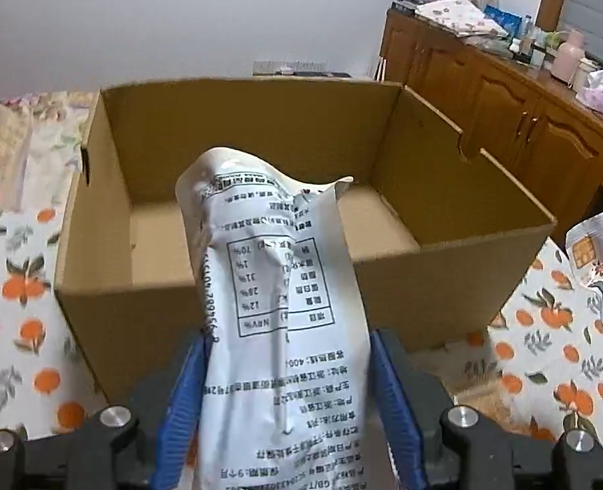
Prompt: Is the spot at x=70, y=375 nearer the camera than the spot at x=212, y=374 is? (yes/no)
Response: No.

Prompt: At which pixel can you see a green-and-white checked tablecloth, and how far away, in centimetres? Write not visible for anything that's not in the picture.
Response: not visible

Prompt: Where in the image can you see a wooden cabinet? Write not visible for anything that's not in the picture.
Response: x=509, y=103

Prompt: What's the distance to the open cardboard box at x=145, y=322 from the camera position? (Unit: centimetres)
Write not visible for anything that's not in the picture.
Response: 17.3 centimeters.

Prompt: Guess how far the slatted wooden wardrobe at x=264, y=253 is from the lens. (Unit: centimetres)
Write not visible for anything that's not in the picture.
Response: not visible

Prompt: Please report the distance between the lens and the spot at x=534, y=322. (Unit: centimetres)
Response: 34.3 centimeters.

